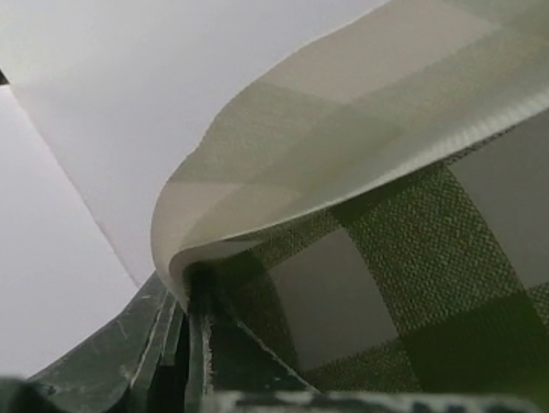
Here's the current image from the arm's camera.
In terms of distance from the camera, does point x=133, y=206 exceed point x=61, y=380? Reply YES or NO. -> YES
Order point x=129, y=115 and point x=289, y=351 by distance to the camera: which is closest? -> Point x=289, y=351
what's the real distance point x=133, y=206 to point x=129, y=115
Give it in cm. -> 7.7 cm
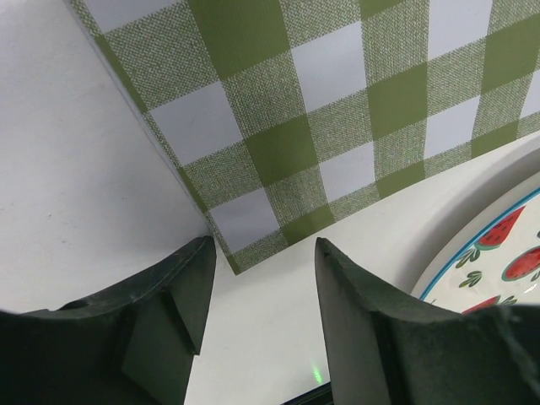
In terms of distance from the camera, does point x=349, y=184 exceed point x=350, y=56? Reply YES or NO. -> YES
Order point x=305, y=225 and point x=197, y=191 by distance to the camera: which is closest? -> Point x=197, y=191
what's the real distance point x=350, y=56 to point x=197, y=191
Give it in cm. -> 7.6 cm
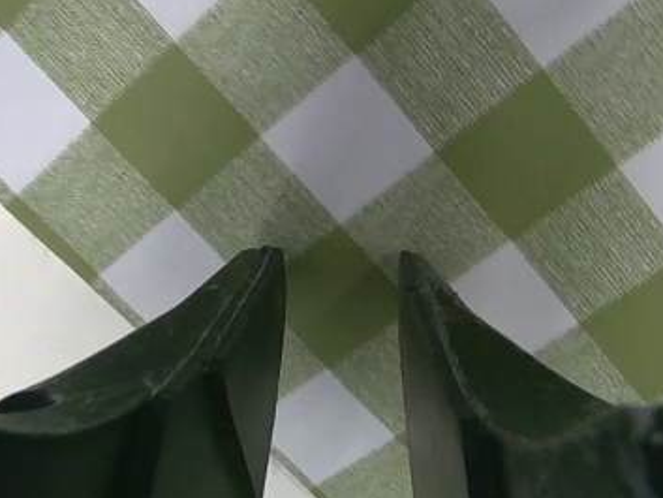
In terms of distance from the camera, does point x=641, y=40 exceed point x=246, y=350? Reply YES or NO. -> YES
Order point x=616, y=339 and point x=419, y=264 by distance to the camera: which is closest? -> Point x=419, y=264
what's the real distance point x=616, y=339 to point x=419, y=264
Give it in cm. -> 5.2 cm
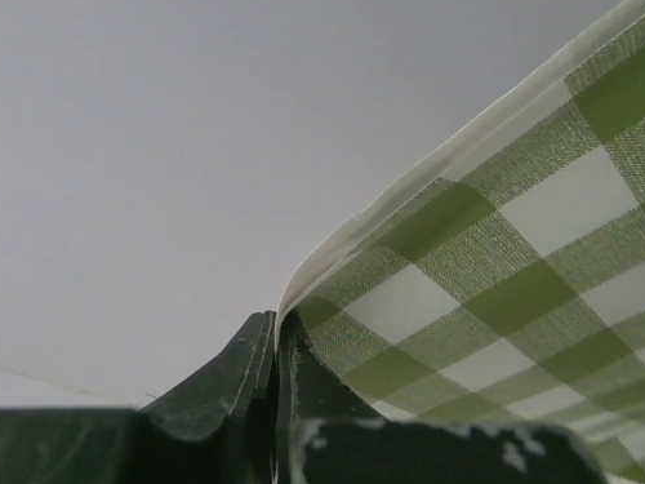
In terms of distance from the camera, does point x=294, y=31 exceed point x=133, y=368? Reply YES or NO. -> NO
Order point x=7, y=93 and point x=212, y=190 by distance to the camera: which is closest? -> Point x=7, y=93
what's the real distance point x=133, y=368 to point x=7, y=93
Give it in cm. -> 28.0 cm
